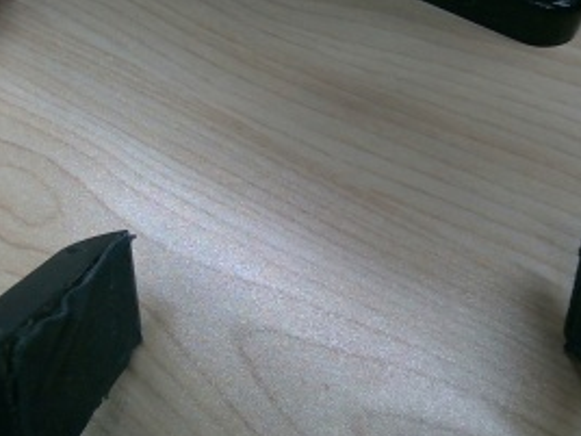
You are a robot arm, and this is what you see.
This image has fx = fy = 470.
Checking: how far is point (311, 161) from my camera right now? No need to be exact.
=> 12 cm.
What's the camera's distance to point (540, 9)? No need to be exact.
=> 13 cm.
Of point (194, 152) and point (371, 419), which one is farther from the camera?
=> Point (194, 152).
